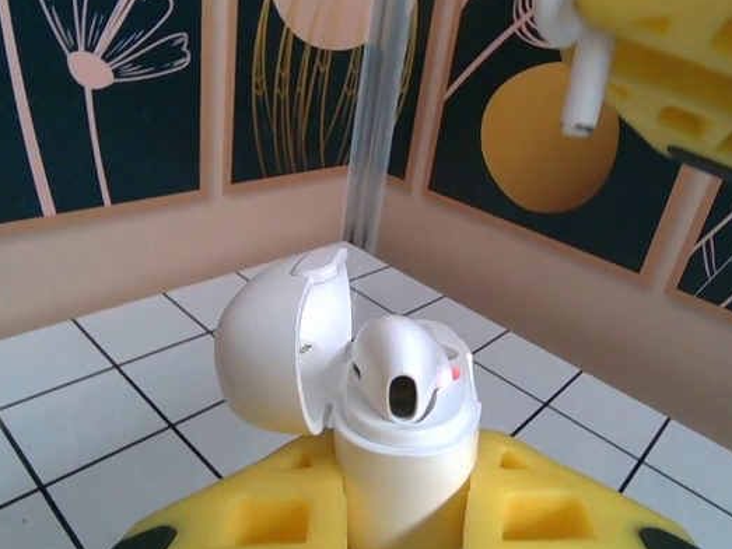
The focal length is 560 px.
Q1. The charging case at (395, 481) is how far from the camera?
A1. ~7.1 cm

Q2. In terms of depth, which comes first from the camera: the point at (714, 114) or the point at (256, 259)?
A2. the point at (714, 114)

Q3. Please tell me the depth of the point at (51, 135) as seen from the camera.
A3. ~51.2 cm

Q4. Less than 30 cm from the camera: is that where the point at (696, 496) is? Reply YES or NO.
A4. NO

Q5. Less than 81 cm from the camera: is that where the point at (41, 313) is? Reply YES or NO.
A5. YES

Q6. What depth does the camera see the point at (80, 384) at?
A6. ~50.1 cm

